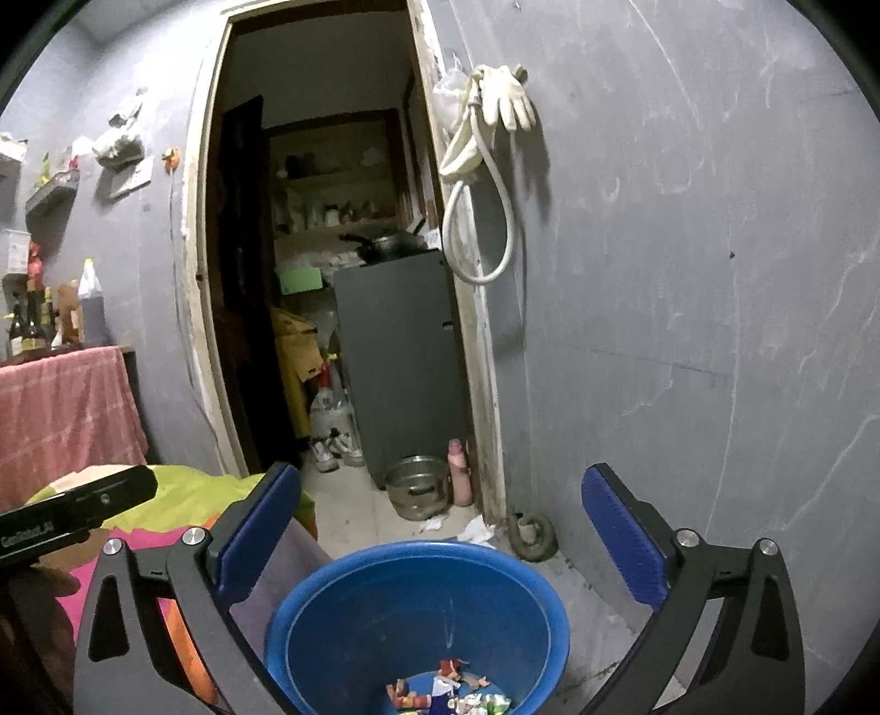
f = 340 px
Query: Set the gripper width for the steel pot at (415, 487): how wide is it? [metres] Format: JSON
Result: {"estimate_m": 0.213}
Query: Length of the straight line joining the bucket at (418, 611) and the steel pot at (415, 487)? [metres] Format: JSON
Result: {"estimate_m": 0.677}
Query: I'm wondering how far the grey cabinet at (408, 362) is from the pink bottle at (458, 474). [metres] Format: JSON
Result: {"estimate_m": 0.427}
